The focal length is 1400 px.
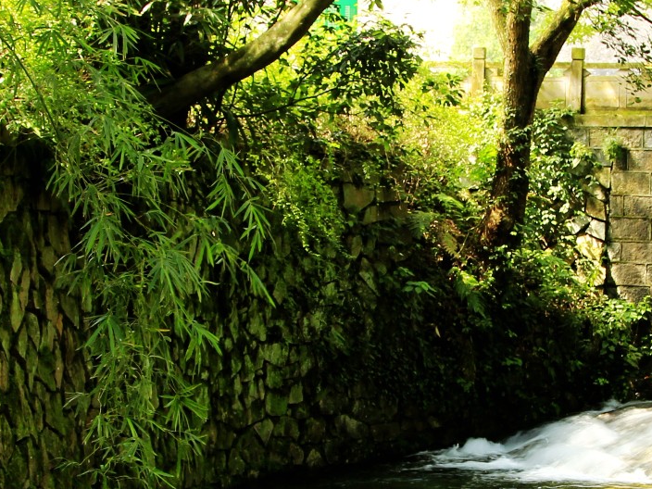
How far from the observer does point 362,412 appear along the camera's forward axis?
14.8 meters

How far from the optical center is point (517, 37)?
687 inches

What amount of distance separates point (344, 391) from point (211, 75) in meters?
5.62

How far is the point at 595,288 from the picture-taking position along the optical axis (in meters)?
19.2

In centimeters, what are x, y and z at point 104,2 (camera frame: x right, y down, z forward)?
(-121, -133, 804)

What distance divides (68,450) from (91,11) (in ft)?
8.76

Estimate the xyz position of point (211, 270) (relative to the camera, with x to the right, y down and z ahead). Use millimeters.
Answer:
(-932, 226, 11712)

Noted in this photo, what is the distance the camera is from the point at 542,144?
19125mm

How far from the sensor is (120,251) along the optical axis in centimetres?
754

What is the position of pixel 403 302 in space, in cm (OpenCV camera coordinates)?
(85, 64, 1532)

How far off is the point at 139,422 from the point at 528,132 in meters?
9.65

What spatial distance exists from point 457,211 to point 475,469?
3318mm

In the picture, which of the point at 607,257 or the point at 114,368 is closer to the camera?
the point at 114,368

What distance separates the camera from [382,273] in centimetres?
1512

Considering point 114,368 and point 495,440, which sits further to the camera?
point 495,440

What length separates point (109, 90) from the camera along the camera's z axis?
7356 mm

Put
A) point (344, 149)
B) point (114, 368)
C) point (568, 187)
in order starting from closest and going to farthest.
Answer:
point (114, 368), point (344, 149), point (568, 187)

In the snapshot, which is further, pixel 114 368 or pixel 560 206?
pixel 560 206

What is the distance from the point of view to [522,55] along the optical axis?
1756 centimetres

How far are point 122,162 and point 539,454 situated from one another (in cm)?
865

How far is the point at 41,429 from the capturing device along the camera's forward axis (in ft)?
27.4

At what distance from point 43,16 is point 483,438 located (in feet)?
33.4

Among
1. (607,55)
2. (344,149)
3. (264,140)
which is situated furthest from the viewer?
(607,55)
